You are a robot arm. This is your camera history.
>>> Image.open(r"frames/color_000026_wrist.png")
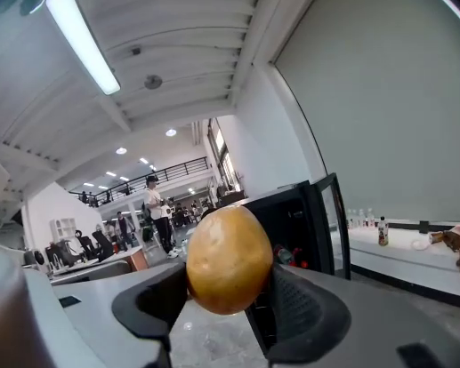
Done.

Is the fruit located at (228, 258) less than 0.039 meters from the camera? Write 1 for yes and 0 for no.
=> 0
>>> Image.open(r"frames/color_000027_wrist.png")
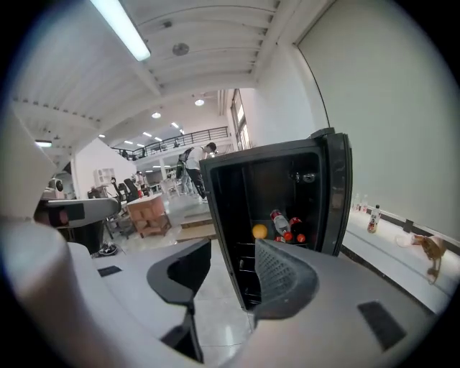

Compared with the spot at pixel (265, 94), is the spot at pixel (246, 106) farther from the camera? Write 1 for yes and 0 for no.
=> 1
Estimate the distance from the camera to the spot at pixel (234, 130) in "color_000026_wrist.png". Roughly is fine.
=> 3.1 meters
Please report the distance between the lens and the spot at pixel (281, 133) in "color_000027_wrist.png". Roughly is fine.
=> 1.7 meters
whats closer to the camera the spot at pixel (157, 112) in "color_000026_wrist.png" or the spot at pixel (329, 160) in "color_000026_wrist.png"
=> the spot at pixel (329, 160) in "color_000026_wrist.png"
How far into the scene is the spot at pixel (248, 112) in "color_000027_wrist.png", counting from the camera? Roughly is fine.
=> 2.9 meters
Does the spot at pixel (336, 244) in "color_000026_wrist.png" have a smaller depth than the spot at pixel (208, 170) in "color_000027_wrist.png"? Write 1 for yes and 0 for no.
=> 0
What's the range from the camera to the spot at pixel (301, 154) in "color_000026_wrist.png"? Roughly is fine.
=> 1.4 meters
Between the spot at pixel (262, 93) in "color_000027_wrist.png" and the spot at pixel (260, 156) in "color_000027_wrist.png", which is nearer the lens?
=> the spot at pixel (260, 156) in "color_000027_wrist.png"
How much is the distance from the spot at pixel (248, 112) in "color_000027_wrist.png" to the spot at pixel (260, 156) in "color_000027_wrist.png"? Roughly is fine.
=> 3.3 meters
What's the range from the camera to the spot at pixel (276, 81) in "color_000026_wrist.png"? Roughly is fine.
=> 1.5 meters
